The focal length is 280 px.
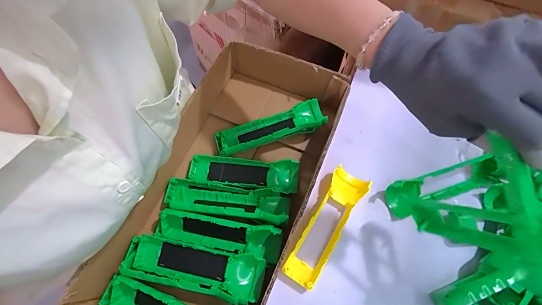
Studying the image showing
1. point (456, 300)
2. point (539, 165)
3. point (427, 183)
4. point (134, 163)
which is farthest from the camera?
point (427, 183)

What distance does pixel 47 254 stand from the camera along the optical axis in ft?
0.68

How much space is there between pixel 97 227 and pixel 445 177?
17.50 inches

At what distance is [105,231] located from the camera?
25.6 centimetres

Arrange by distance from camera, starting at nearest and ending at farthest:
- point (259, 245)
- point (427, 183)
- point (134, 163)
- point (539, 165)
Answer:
point (539, 165) < point (134, 163) < point (259, 245) < point (427, 183)

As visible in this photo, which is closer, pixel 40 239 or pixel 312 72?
pixel 40 239

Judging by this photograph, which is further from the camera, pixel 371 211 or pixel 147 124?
pixel 371 211

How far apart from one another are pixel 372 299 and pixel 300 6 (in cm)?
34.9

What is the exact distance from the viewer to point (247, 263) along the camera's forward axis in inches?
13.55

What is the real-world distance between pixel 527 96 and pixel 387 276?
0.26 meters

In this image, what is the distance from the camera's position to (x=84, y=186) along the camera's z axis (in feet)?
0.73

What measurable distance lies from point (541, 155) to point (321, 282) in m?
0.26

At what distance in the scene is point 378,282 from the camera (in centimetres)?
34.5

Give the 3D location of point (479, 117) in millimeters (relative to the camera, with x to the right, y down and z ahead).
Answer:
(143, -24, 190)

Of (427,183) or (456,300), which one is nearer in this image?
(456,300)

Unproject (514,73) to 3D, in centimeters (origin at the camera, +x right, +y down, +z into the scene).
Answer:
(15.4, -5.0, 17.5)

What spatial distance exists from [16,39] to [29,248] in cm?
14.1

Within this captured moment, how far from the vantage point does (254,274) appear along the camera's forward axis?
1.129ft

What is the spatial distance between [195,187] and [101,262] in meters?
0.15

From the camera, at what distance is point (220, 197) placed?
1.335ft

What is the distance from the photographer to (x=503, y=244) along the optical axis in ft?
0.83

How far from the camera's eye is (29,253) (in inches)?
7.72

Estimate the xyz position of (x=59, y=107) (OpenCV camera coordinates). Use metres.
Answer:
(-0.136, -0.029, 0.177)
